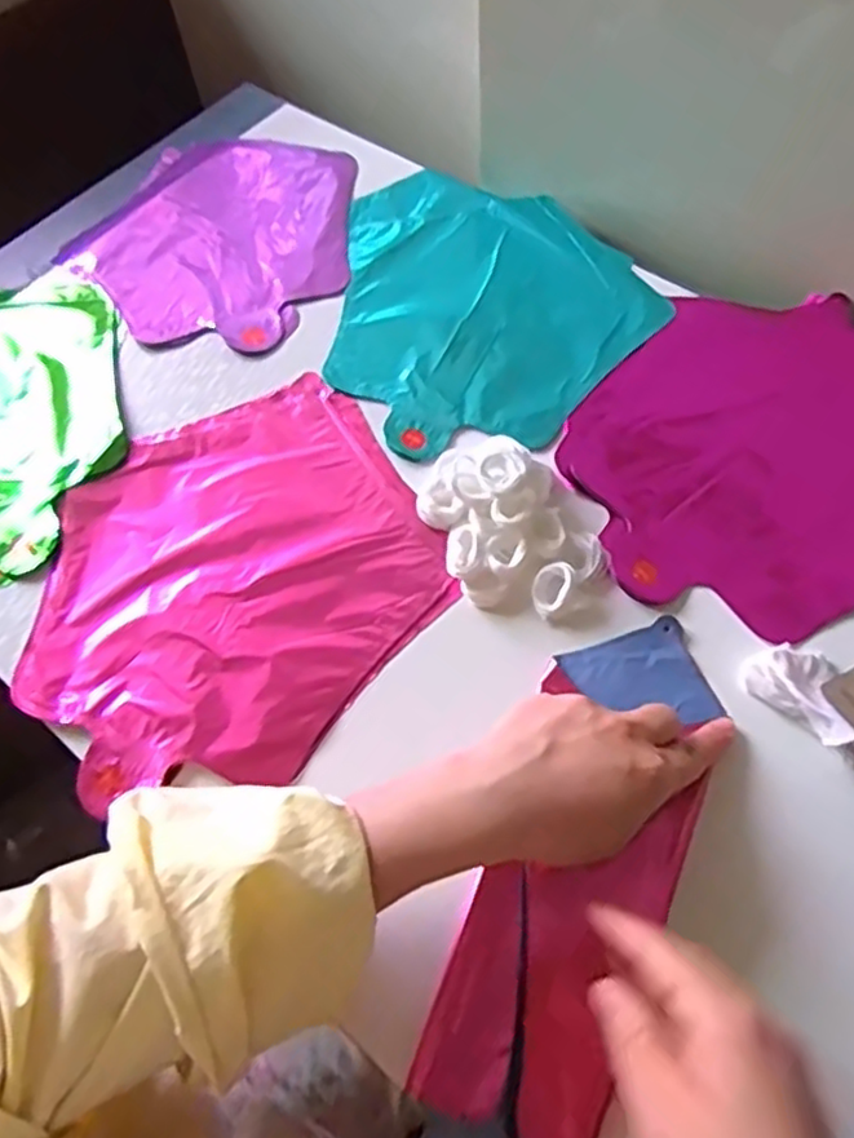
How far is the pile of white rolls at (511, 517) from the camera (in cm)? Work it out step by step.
Edge pixels: (453, 446), (565, 617)
Actual span: about 11.6 cm
Span in pixels = sqrt((565 - 453)^2 + (617 - 446)^2) = 204 px
Focal length: about 820 px
Distance = focal length * actual span / span in pixels = 820 * 11.6 / 204 = 46.6 cm
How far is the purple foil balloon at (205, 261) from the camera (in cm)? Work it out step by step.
Edge pixels: (56, 261), (347, 261)
Actual span: about 22.8 cm
Span in pixels = 347 - 56 = 291 px
Distance = focal length * actual span / span in pixels = 820 * 22.8 / 291 = 64.2 cm
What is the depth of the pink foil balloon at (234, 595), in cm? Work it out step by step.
Edge pixels: (28, 715), (397, 470)
Actual span: about 25.4 cm
Span in pixels = sqrt((397 - 28)^2 + (715 - 470)^2) = 443 px
Distance = focal length * actual span / span in pixels = 820 * 25.4 / 443 = 47.0 cm
